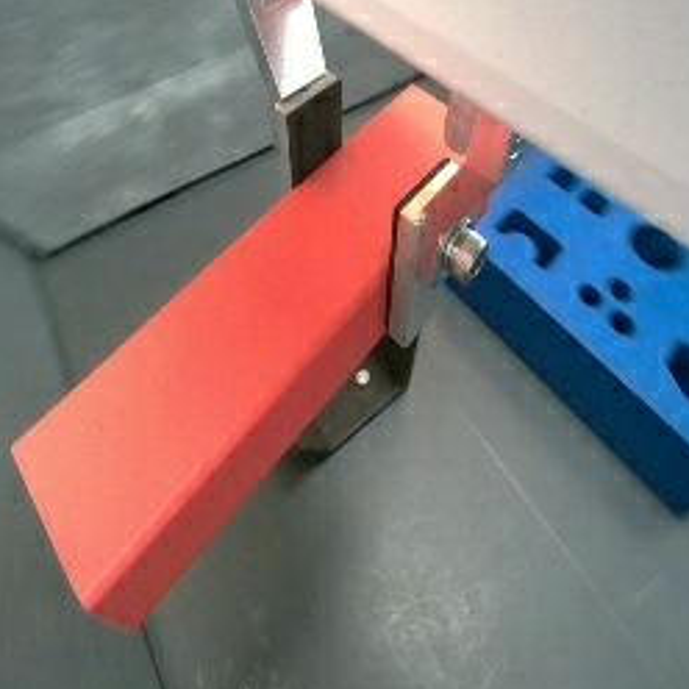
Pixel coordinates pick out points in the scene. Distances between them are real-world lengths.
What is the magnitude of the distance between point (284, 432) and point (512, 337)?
0.953ft

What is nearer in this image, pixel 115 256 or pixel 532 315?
pixel 532 315

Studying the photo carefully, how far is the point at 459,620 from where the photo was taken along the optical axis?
0.277 metres

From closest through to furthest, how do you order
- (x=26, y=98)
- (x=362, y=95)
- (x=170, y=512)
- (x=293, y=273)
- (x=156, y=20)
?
1. (x=170, y=512)
2. (x=293, y=273)
3. (x=26, y=98)
4. (x=156, y=20)
5. (x=362, y=95)

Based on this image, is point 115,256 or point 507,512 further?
point 115,256

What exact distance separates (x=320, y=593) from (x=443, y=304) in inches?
8.48

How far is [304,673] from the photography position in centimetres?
26.1

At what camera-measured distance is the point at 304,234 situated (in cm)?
13.7

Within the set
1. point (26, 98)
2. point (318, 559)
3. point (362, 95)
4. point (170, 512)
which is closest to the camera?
point (170, 512)

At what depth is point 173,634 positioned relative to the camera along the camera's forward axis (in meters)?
0.268

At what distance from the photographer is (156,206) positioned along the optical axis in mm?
442

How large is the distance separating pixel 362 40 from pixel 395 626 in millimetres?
484

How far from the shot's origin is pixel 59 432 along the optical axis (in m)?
0.110

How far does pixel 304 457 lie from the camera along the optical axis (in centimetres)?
32.4

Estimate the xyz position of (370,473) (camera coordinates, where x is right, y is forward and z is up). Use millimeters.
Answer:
(20, 320, -72)

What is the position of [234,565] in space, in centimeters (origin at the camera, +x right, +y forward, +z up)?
(-7.3, 28.8, -11.1)

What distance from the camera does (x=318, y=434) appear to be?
0.318 metres

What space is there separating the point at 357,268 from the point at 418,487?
0.215 m

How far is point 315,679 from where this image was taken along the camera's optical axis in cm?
26.0

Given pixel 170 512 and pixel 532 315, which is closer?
pixel 170 512

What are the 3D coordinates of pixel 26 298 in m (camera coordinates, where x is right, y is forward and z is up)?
(-0.272, 0.364, 0.030)

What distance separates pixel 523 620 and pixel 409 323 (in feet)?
0.716

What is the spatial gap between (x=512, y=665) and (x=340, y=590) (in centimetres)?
11.2
